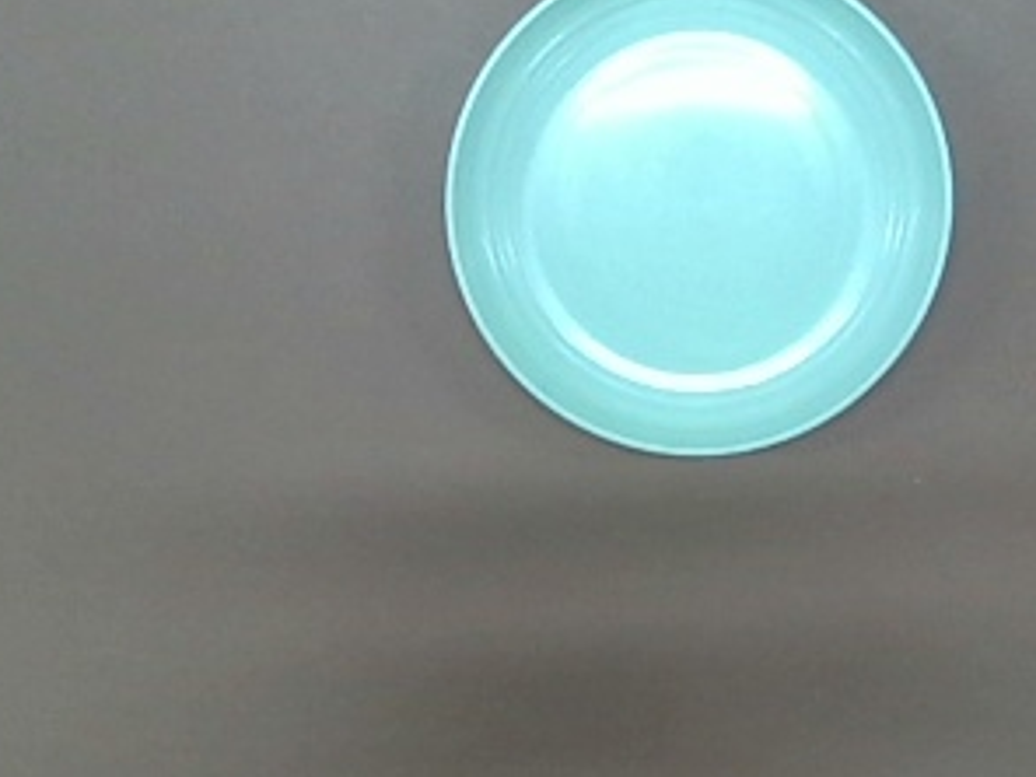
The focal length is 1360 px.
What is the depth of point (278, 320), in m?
0.563
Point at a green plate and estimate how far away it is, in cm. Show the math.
Pixel: (701, 176)
Opposite edges: (449, 201), (950, 201)
Size in pixels = 950 - 449 = 501 px
Real size ~ 19.6 cm
Distance from the camera = focal length * real size / size in pixels = 1360 * 19.6 / 501 = 53.2 cm
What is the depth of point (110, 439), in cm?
57.2
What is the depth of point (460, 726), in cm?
58.7
